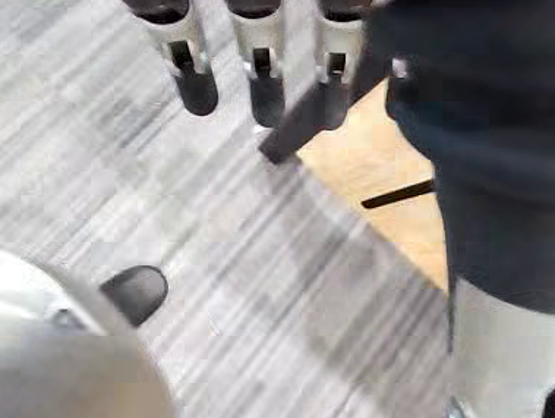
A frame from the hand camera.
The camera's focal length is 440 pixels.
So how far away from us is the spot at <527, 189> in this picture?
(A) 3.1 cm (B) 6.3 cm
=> (B) 6.3 cm
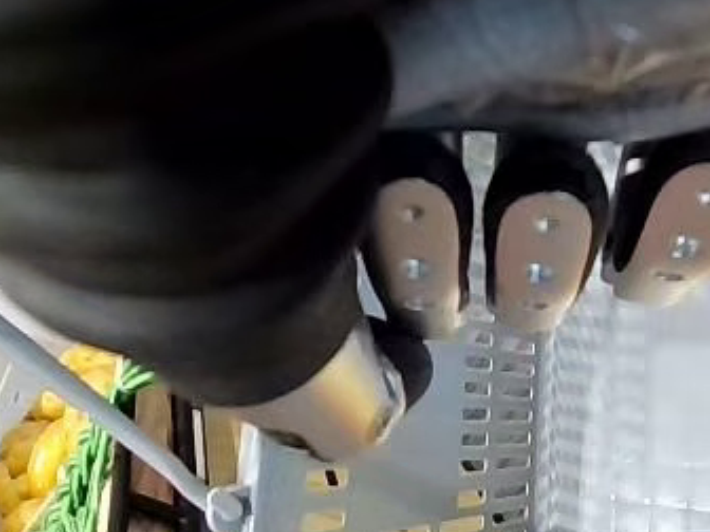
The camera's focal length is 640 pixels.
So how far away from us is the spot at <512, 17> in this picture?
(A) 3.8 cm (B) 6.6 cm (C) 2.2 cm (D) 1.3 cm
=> (B) 6.6 cm
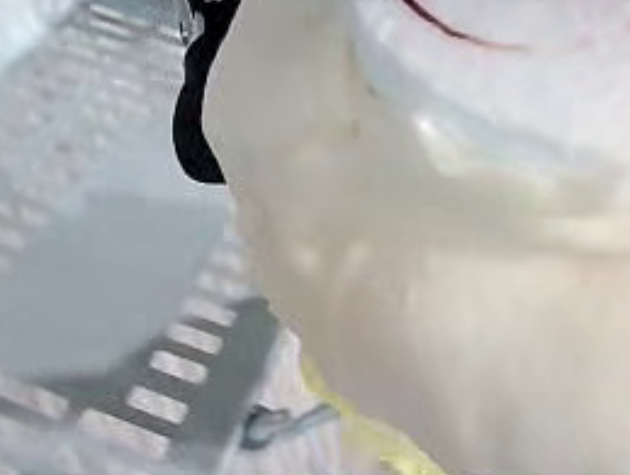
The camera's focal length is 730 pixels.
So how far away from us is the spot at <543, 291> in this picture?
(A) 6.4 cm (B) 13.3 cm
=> (A) 6.4 cm
